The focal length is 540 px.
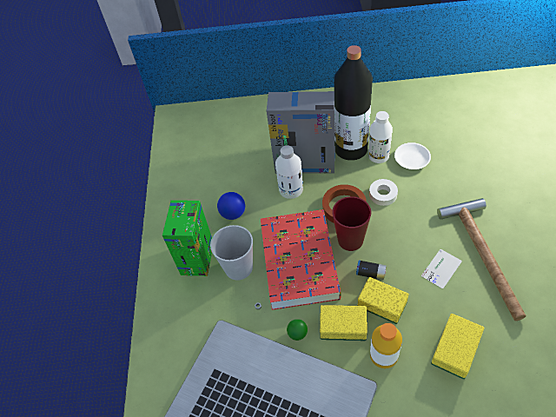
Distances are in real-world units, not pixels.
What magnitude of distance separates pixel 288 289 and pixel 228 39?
2.249 ft

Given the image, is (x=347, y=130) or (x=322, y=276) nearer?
(x=322, y=276)

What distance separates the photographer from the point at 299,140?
1.283 m

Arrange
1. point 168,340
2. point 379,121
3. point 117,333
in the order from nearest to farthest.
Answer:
point 168,340
point 379,121
point 117,333

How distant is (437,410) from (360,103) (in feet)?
2.201

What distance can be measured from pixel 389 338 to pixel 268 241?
1.213ft

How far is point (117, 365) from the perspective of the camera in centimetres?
199.1

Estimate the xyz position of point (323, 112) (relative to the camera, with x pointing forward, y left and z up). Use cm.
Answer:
(120.5, -10.2, 21.4)

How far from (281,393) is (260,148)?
2.162 feet

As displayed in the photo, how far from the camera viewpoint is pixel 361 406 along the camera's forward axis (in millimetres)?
1014

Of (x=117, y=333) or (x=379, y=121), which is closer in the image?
(x=379, y=121)

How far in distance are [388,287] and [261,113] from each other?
651 mm

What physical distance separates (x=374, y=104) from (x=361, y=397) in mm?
818

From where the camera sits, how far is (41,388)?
196.5cm

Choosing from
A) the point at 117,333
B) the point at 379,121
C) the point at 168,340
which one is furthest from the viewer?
the point at 117,333

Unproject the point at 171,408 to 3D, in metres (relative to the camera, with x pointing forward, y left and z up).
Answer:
(1.044, 0.203, -0.383)

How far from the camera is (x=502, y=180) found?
4.308ft

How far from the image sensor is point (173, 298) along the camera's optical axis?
120.0 centimetres

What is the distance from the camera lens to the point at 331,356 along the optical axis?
1.089 metres

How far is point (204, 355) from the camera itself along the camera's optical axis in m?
1.102

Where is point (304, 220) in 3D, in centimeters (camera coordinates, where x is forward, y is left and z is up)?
(125.0, -6.2, -2.7)

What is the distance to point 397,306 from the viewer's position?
109.8 centimetres

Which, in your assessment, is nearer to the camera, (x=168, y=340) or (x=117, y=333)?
(x=168, y=340)
